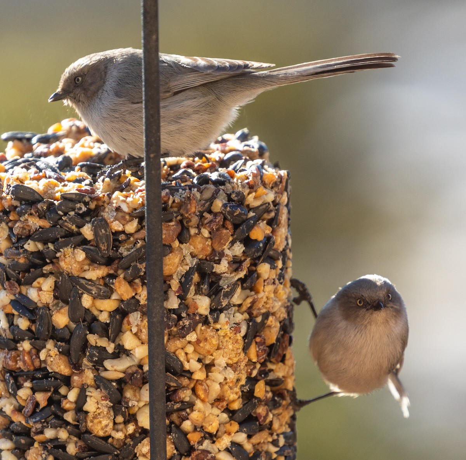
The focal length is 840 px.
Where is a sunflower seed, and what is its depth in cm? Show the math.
Position in the image: (78, 341)
Opposite edges: (73, 362), (82, 323)
Apparent size = √((82 - 73)² + (362 - 323)²) = 40 px
True size ≈ 1.1 cm
Depth = focal length · true size / apparent size = 840 · 1.1 / 40 = 23.1 cm
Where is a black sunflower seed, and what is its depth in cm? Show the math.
Position in the image: (188, 280)
Opposite edges: (181, 299), (196, 259)
Apparent size = √((196 - 181)² + (299 - 259)²) = 43 px
True size ≈ 1.2 cm
Depth = focal length · true size / apparent size = 840 · 1.2 / 43 = 23.4 cm
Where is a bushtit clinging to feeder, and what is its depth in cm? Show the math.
Position in the image: (181, 94)
Opposite edges: (51, 99), (393, 64)
Apparent size = √((393 - 51)² + (99 - 64)²) = 344 px
True size ≈ 11.9 cm
Depth = focal length · true size / apparent size = 840 · 11.9 / 344 = 29.1 cm
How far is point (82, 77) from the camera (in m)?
0.30
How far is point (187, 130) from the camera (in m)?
0.29
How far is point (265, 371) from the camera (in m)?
0.26
